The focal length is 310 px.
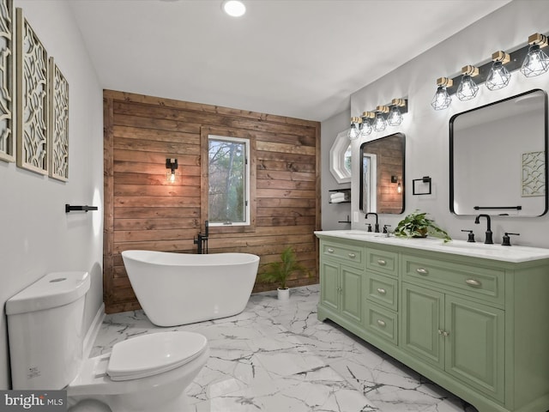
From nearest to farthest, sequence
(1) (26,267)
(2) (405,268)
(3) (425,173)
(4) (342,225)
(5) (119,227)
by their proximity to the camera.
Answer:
(1) (26,267) → (2) (405,268) → (3) (425,173) → (5) (119,227) → (4) (342,225)

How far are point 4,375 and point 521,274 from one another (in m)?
2.26

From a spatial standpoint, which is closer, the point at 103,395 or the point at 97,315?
the point at 103,395

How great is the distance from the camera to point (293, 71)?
2986 mm

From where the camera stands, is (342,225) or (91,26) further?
(342,225)

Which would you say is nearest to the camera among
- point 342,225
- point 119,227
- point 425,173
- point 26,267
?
point 26,267

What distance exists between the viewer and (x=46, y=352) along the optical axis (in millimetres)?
1135

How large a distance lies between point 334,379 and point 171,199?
2.63 metres

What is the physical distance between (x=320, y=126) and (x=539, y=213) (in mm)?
3184

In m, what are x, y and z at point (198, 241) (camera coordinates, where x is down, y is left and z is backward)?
(0.43, 0.92, -3.68)

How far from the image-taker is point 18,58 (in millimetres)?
1203

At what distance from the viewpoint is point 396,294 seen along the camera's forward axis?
2.23 meters

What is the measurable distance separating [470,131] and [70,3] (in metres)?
2.91

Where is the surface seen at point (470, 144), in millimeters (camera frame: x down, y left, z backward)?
(-452, -1443, -2246)

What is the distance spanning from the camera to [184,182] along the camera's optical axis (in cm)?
376

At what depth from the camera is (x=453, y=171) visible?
93.0 inches

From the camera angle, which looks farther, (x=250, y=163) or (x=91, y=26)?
(x=250, y=163)

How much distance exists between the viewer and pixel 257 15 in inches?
83.7

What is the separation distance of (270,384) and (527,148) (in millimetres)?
2225

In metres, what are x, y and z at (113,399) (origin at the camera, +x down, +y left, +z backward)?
(0.83, 0.69, -1.30)

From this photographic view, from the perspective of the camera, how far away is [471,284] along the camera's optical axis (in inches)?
67.6

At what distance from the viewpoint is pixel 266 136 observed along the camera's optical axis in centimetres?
425

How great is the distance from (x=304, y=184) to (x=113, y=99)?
2660mm
